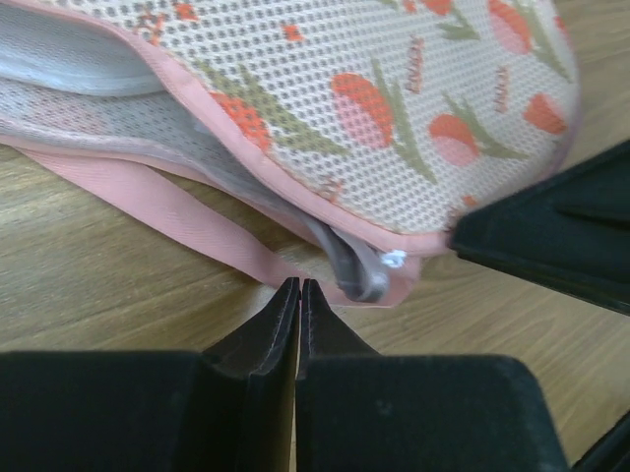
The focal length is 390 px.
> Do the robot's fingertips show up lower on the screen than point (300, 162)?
yes
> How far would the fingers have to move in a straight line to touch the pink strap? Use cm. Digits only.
7.6
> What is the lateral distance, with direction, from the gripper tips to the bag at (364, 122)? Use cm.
right 2.4
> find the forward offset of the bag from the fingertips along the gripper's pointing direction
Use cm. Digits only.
4.5
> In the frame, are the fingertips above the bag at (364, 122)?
no
